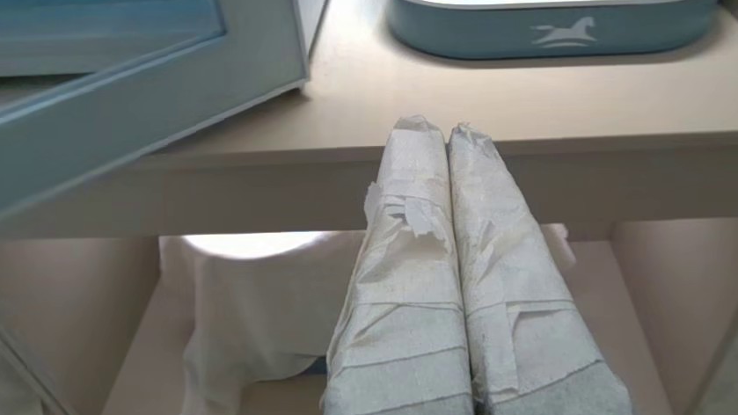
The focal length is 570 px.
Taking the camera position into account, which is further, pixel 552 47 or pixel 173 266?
pixel 173 266

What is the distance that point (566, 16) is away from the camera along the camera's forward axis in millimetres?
504

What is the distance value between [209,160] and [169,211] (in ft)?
0.261

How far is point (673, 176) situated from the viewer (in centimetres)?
46.4

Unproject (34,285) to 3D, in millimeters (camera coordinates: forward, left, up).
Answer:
(723, 408, -94)

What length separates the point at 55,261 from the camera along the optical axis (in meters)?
0.764

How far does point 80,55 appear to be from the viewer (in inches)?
21.66

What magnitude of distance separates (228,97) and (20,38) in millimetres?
222

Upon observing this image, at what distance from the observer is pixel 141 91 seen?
450 millimetres

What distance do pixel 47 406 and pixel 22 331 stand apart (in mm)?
211

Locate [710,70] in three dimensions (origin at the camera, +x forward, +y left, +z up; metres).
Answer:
(0.493, -0.304, 0.122)

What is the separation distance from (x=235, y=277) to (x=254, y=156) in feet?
1.029

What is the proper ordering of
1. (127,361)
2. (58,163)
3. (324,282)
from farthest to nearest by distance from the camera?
1. (127,361)
2. (324,282)
3. (58,163)

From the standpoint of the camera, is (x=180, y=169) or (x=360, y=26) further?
(x=360, y=26)

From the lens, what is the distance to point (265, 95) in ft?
1.666

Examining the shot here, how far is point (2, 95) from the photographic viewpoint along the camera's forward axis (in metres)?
0.559

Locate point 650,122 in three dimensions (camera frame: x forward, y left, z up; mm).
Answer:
(445, -224, 68)

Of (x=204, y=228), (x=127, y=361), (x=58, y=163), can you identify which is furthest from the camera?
(x=127, y=361)

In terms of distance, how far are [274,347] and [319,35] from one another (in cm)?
42.9

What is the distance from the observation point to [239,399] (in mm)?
843

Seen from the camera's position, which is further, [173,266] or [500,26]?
[173,266]

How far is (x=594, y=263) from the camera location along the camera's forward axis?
0.977 m

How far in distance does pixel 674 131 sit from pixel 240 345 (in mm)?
605
